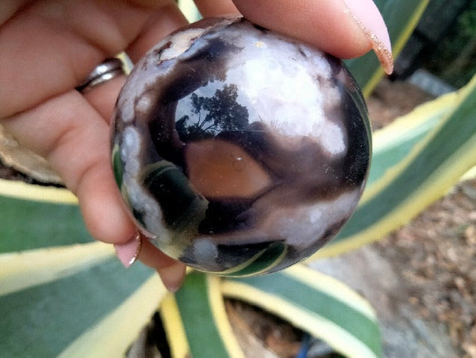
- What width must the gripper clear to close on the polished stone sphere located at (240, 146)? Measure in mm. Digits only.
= 56
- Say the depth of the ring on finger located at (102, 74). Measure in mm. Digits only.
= 258
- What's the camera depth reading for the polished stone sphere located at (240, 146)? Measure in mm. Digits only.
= 173
